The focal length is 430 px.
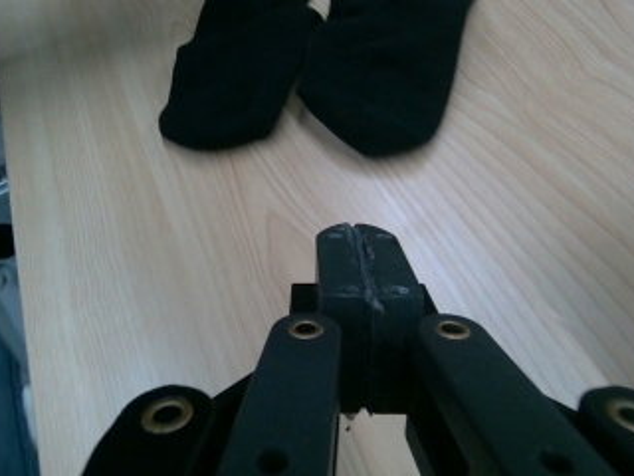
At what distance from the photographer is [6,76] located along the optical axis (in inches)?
11.60

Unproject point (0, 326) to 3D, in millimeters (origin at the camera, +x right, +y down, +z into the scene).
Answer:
(-158, 44, 214)

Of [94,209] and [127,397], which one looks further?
[94,209]

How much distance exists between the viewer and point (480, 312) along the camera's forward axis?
0.564 feet

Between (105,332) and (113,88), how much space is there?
0.161 metres

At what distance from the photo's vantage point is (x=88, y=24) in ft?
1.012

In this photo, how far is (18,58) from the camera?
302 millimetres

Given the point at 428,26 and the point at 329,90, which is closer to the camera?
the point at 329,90

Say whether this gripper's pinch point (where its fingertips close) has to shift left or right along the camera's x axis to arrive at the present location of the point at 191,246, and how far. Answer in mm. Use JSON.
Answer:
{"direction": "left", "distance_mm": 70}

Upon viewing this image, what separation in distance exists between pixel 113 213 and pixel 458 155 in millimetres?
177

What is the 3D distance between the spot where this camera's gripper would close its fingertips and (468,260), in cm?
8.9

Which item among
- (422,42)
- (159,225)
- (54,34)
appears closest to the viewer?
(159,225)

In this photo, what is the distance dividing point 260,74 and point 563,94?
0.521ft

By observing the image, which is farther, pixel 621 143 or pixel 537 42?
pixel 537 42

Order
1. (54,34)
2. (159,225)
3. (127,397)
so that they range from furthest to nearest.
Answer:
(54,34), (159,225), (127,397)

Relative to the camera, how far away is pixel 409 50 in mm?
234

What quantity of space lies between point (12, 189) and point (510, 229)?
0.870 ft

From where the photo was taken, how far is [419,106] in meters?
0.219

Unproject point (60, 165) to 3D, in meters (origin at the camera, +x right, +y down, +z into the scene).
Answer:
(-0.147, -0.042, 0.247)

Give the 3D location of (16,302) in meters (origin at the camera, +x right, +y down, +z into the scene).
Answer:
(-0.151, 0.032, 0.216)

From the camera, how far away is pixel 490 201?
7.64 inches

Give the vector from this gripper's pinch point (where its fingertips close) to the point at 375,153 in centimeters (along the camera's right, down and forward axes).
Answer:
(2.0, -4.8, 10.1)

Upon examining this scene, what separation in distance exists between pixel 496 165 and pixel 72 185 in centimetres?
22.3

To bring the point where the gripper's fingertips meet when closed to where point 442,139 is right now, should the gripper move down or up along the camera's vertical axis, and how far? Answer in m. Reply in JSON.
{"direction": "up", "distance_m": 0.055}

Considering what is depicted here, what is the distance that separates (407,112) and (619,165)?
99 millimetres

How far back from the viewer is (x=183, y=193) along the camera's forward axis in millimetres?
223

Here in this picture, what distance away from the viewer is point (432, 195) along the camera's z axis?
20.0 centimetres
